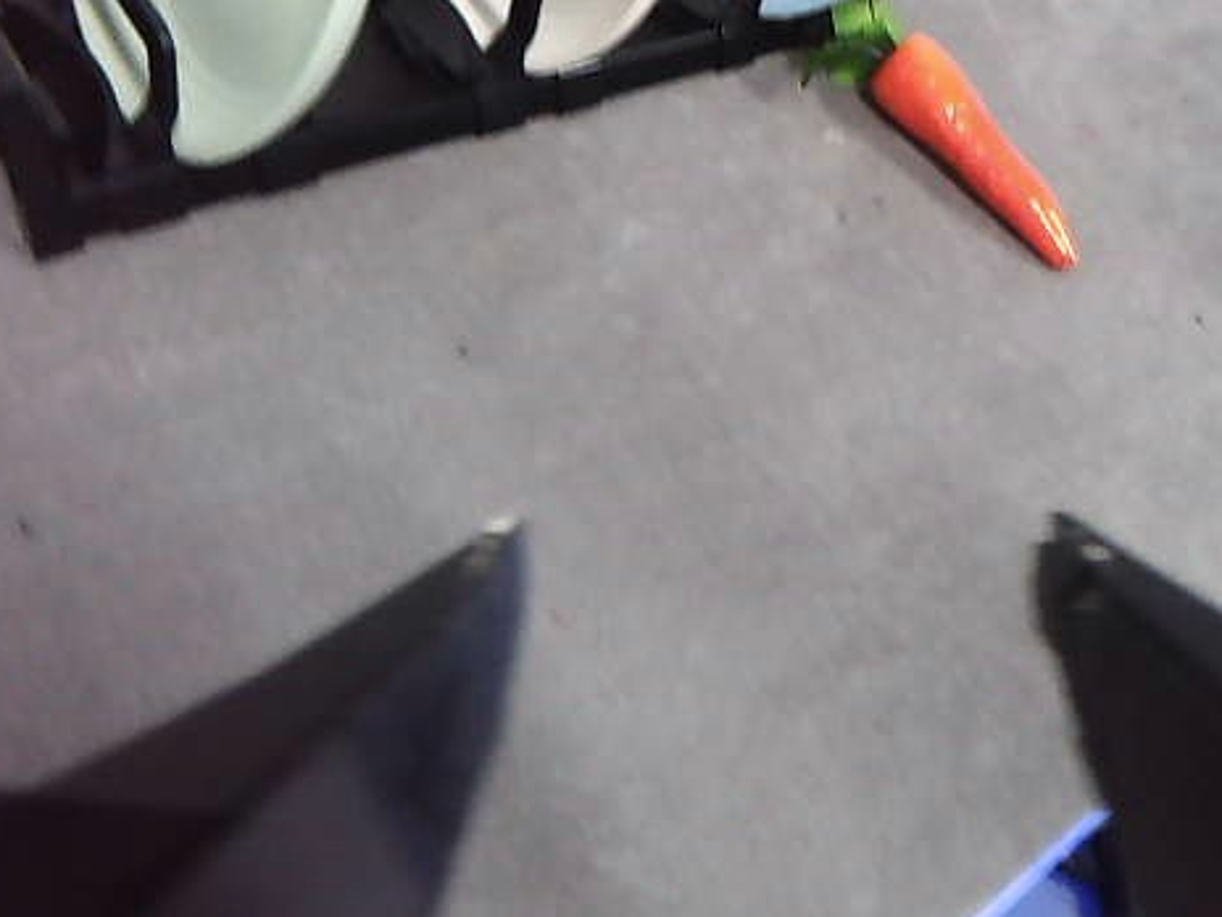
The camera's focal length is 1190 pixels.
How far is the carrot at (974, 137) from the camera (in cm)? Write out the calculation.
Physical size ≈ 15.6 cm
Endpoints: (835, 20), (1065, 213)
Size in the image = √((1065 − 835)² + (213 − 20)²) = 300 px
Depth = focal length × physical size / size in the image = 1190 × 15.6 / 300 = 61.9 cm
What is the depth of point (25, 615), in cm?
34.4
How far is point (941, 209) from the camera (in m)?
0.584
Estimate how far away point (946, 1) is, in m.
0.716
